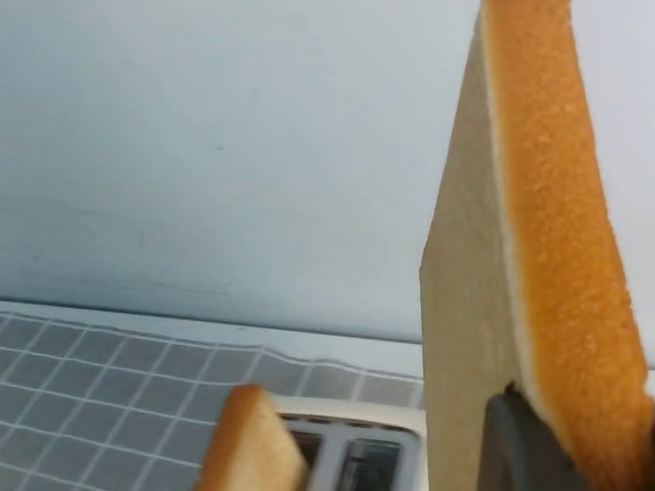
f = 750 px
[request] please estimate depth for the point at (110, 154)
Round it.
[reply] 58 centimetres.
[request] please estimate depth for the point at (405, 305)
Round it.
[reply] 61 centimetres.
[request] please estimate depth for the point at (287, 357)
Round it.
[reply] 65 centimetres.
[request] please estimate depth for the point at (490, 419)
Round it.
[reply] 11 centimetres.
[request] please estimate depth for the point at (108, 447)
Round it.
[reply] 61 centimetres.
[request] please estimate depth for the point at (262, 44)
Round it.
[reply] 46 centimetres.
